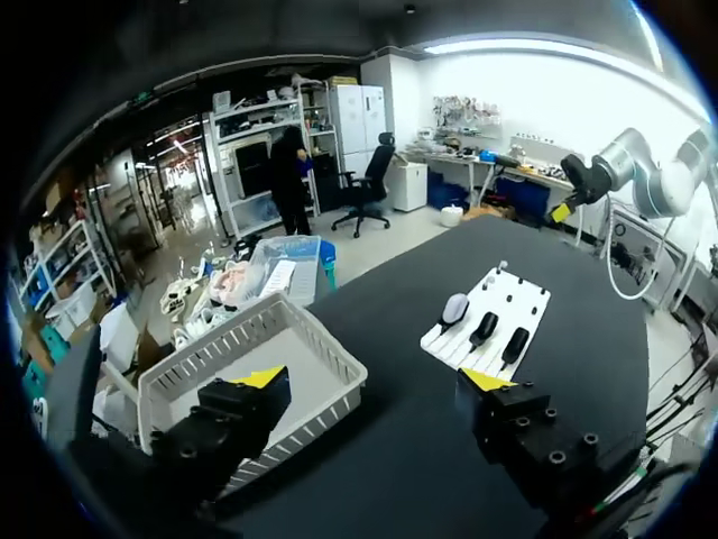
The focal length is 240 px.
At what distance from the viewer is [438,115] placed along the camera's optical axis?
2987 mm

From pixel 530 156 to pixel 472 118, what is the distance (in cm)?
101.3

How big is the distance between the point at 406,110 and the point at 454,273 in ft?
12.26

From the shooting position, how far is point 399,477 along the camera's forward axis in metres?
0.21

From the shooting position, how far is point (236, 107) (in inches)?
74.37

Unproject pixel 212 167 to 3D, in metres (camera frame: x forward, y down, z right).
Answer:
(2.430, -1.594, -2.267)

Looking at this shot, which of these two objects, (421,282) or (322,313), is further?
(421,282)

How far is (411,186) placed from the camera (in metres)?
2.82

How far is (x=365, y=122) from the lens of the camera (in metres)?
2.90

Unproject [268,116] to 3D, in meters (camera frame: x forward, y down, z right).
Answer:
(2.267, -2.144, -1.379)

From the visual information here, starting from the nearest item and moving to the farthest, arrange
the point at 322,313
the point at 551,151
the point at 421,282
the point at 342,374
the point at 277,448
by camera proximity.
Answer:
1. the point at 277,448
2. the point at 342,374
3. the point at 322,313
4. the point at 421,282
5. the point at 551,151

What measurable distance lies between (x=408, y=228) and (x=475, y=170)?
4.590 feet

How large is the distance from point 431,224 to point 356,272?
1.22 meters

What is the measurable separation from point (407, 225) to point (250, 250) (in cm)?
191.1

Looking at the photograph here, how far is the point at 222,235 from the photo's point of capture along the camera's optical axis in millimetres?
3116

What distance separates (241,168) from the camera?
228.5cm

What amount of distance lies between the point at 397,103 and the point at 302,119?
1531 mm

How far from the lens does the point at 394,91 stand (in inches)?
109.22

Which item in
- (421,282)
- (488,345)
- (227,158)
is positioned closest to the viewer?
(488,345)

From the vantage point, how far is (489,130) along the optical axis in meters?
2.52

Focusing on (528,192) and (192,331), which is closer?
(192,331)

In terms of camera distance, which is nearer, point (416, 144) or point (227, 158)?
point (227, 158)

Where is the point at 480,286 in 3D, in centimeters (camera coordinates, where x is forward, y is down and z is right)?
(47.2, 0.9, 22.4)
